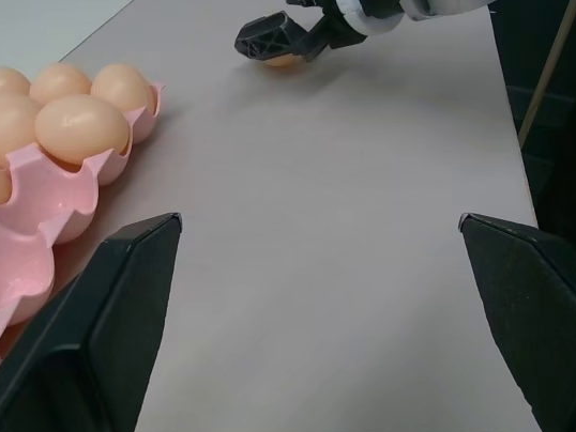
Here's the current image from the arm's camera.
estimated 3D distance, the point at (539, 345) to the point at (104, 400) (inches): 2.9
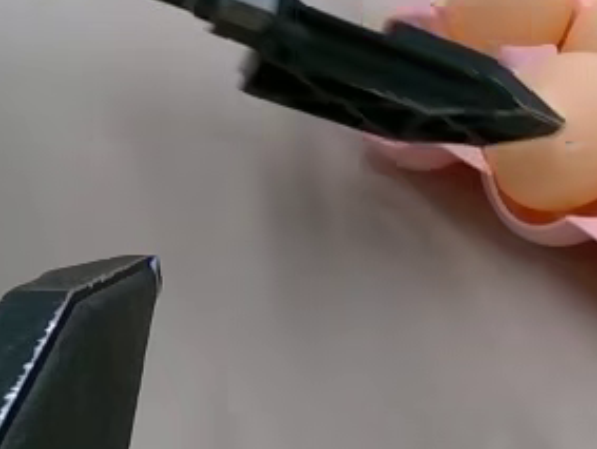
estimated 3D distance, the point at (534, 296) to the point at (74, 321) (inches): 7.1
